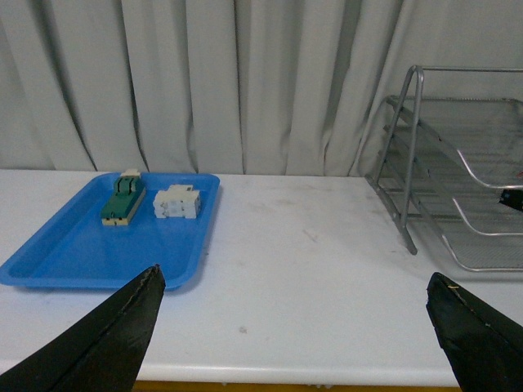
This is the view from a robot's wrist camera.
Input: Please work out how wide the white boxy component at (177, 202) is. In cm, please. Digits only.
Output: 8.2
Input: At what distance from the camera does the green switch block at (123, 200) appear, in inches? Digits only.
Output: 23.7
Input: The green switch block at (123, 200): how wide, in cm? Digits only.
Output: 5.4
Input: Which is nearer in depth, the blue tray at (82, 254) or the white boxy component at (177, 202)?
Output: blue tray
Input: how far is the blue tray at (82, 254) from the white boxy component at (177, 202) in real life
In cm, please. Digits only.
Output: 17.3
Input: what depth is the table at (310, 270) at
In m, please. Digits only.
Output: 0.484
